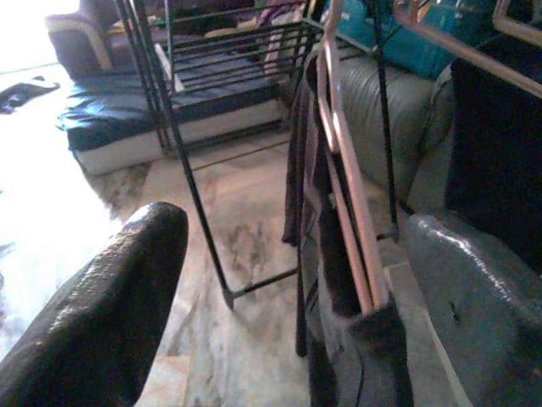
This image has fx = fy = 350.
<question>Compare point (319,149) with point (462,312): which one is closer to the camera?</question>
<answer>point (462,312)</answer>
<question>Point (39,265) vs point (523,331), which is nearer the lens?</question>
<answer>point (523,331)</answer>
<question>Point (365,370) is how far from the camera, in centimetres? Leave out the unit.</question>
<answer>15.9</answer>
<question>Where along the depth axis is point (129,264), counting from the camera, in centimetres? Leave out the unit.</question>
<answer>6.6</answer>
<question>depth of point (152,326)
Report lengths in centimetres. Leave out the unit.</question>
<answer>7.6</answer>
